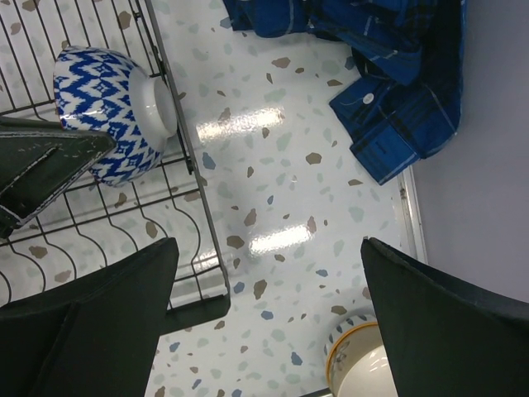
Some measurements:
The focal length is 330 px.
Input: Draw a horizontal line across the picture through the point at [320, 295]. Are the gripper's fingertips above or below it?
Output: above
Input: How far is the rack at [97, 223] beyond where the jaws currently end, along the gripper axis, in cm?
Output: approximately 13.6 cm
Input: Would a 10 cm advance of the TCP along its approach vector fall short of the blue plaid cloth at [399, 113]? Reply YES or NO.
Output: YES
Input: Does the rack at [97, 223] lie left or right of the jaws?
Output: left
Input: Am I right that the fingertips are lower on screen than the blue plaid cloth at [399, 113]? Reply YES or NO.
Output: YES
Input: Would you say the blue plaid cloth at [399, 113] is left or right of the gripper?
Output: right
